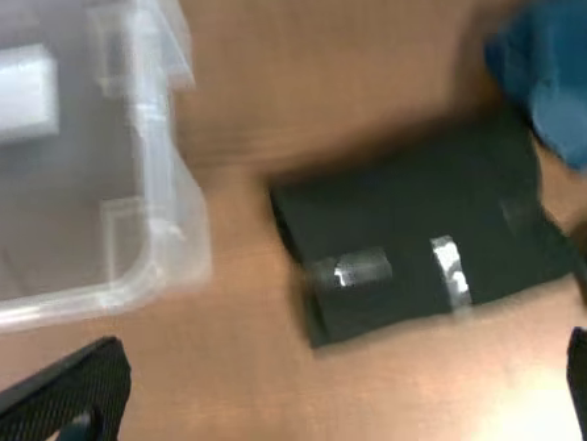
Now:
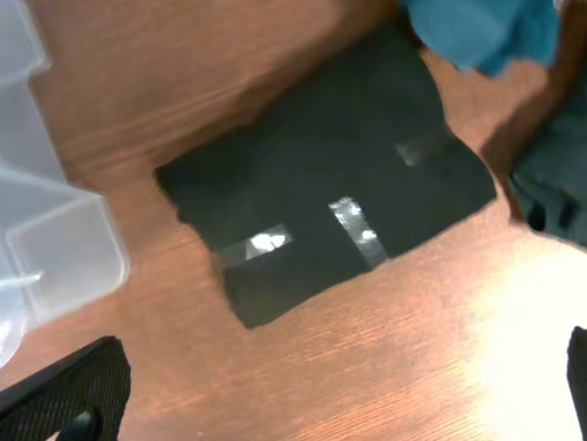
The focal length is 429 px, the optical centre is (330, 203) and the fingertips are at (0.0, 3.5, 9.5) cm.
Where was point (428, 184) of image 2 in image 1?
[519, 244]
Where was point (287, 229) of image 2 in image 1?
[385, 253]
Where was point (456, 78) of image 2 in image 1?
[548, 164]
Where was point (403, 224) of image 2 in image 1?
[492, 274]
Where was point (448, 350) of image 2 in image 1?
[499, 416]
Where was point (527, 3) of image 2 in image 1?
out of view
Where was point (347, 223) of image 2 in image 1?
[442, 260]
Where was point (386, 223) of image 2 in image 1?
[477, 269]
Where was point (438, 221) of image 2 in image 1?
[524, 279]
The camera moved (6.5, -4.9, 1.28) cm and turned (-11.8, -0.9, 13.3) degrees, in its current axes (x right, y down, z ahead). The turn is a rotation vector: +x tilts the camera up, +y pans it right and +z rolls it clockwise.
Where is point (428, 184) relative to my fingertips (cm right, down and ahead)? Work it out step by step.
Match in image 1: (519, 244)
Lens distortion: small
Corrected for the turn = (519, 244) rotated by (11.8, 0.9, -13.3) degrees = (524, 110)
Shift in x = 524 - 428 = 96 px
Pixels from centre = 524 - 330 = 194 px
Depth = (focal length * move right - pixels from centre * move ahead) / shift = (429 * 6.5 - 194 * 1.28) / 96 = (2788.5 - 248.32) / 96 = 2540.18 / 96 = 26.5 cm
Right of the camera = (x - centre x) * depth / focal length = (428 - 330) * 26.5 / 429 = 6.1 cm
Down from the camera = (y - centre y) * depth / focal length = (184 - 203) * 26.5 / 429 = -1.2 cm
From the fingertips = (right, down, depth) - fingertips = (6.1, -1.2, 26.5) - (0.0, 3.5, 9.5) = (6.1, -4.7, 17.0) cm
Between the fingers? no
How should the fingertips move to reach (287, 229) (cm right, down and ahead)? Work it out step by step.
Match in image 1: (385, 253)
Lens distortion: small
Corrected for the turn = (385, 253) rotated by (11.8, 0.9, -13.3) degrees = (392, 150)
Shift in x = 392 - 287 = 105 px
Pixels from centre = 392 - 330 = 62 px
Depth = (focal length * move right - pixels from centre * move ahead) / shift = (429 * 6.5 - 62 * 1.28) / 105 = (2788.5 - 79.36) / 105 = 2709.14 / 105 = 25.8 cm
Right of the camera = (x - centre x) * depth / focal length = (287 - 330) * 25.8 / 429 = -2.6 cm
Down from the camera = (y - centre y) * depth / focal length = (229 - 203) * 25.8 / 429 = 1.6 cm
From the fingertips = (right, down, depth) - fingertips = (-2.6, 1.6, 25.8) - (0.0, 3.5, 9.5) = (-2.6, -1.9, 16.3) cm
Between the fingers? no
